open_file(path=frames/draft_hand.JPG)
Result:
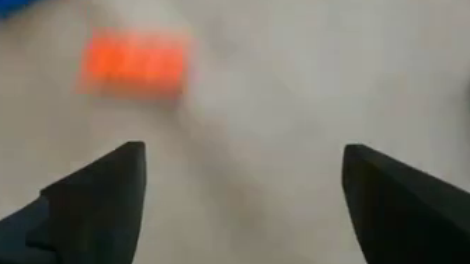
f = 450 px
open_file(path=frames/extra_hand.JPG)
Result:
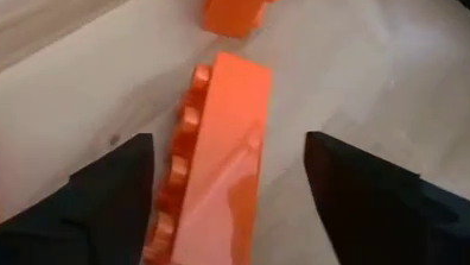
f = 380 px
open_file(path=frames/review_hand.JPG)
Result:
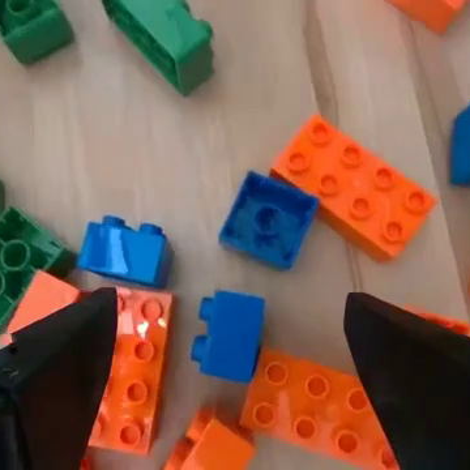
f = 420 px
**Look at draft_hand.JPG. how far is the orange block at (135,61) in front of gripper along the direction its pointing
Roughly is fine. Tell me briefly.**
About 0.17 m.

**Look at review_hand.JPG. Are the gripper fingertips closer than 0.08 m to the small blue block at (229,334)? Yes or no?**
yes

